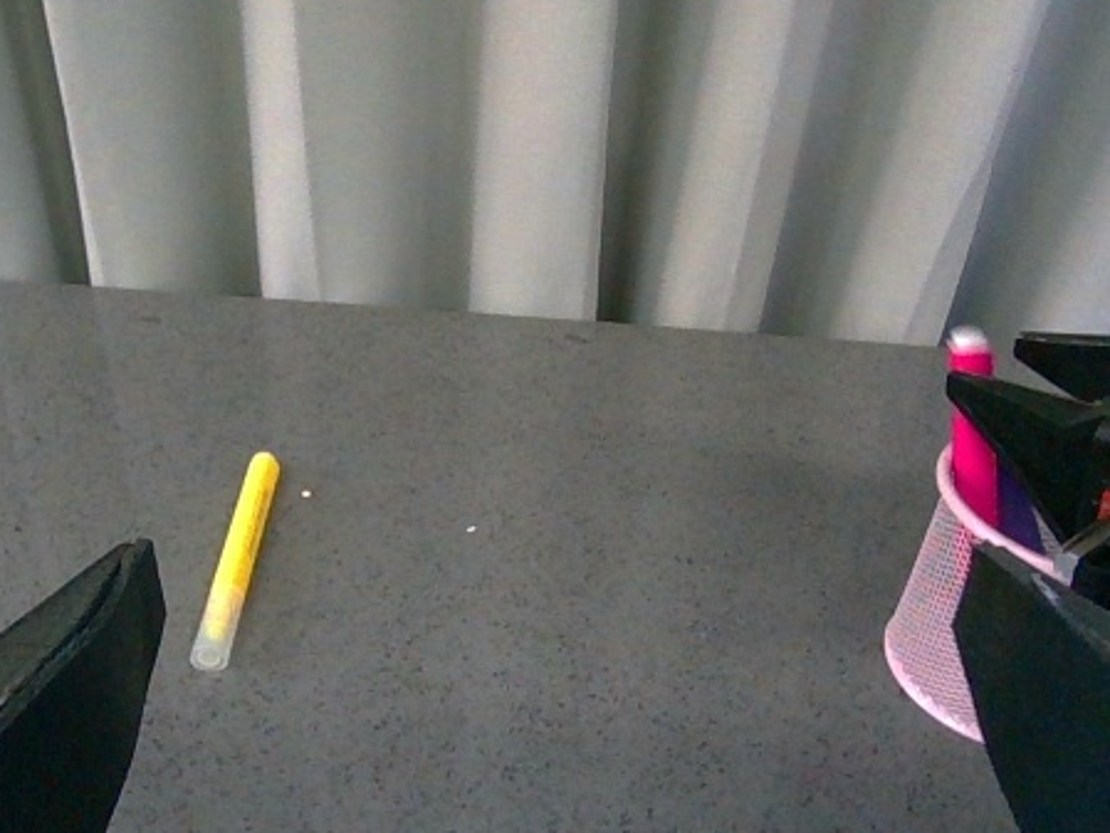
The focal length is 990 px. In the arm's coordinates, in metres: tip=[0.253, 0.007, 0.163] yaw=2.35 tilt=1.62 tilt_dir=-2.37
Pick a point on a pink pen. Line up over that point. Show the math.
Pink pen: pixel (967, 342)
Where the gripper would land: below the image
Offset right in the image ≈ 0.182 m
Offset up in the image ≈ 0.245 m
Image right, in the arm's axes = (cos(yaw), sin(yaw)) = (cos(2.35), sin(2.35)) = (-0.703, 0.711)
Image up, in the arm's axes = (-sin(yaw), cos(yaw)) = (-0.711, -0.703)
Move = offset right × image right + offset up × image up = 0.182 × (-0.703, 0.711) + 0.245 × (-0.711, -0.703) = (-0.302, -0.043) m
Goal = tip + move = (0.253, 0.007) + (-0.302, -0.043) = (-0.049, -0.036) m
Length of the move = √((-0.302)² + (-0.043)²) = 0.305 m
Already lined up (within 0.02 m)? 0.305 ≥ 0.02, so no
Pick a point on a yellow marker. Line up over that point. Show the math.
Yellow marker: pixel (216, 638)
Where the gripper would land: below the image
Offset right in the image ≈ -0.102 m
Offset up in the image ≈ 0.231 m
Image right, in the arm's axes = (cos(yaw), sin(yaw)) = (cos(2.35), sin(2.35)) = (-0.703, 0.711)
Image up, in the arm's axes = (-sin(yaw), cos(yaw)) = (-0.711, -0.703)
Move = offset right × image right + offset up × image up = -0.102 × (-0.703, 0.711) + 0.231 × (-0.711, -0.703) = (-0.093, -0.235) m
Goal = tip + move = (0.253, 0.007) + (-0.093, -0.235) = (0.160, -0.228) m
Length of the move = √((-0.093)² + (-0.235)²) = 0.253 m
Already lined up (within 0.02 m)? 0.253 ≥ 0.02, so no
